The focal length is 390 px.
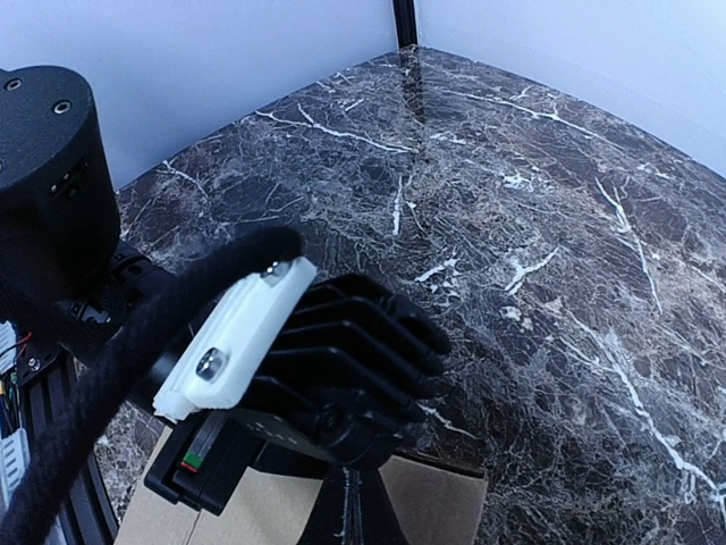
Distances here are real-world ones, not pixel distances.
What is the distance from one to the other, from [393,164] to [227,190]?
0.632 ft

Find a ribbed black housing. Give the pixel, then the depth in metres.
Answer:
(340, 365), 0.059 metres

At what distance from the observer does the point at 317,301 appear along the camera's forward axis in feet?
0.250

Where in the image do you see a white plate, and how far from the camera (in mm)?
[233,335], 74 mm

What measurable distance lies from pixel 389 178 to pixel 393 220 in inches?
2.50

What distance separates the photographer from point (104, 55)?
0.404 metres

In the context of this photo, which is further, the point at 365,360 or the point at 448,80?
the point at 448,80

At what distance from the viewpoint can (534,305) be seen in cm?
27.2

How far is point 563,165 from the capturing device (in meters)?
0.370

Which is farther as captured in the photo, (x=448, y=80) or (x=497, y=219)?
(x=448, y=80)

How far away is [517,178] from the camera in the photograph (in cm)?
36.5

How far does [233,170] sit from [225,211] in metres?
0.079

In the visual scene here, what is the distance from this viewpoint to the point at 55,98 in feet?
0.236

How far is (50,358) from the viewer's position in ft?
0.987

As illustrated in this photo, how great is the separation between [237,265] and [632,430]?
0.266m

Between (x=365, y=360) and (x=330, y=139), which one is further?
(x=330, y=139)

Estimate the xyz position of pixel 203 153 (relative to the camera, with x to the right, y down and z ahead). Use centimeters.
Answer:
(-20.9, -16.8, 50.2)

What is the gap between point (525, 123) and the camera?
1.411 ft

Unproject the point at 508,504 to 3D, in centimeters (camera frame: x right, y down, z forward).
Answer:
(9.3, 13.6, 19.0)
